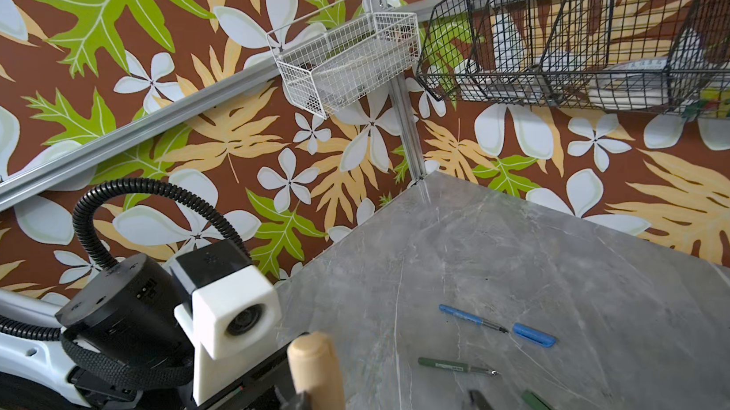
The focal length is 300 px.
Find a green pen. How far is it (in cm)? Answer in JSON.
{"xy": [453, 366], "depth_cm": 45.9}
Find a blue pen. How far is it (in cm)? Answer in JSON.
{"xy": [535, 336], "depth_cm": 44.9}
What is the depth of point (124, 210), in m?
0.563
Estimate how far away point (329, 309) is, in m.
0.638
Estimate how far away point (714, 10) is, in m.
0.315
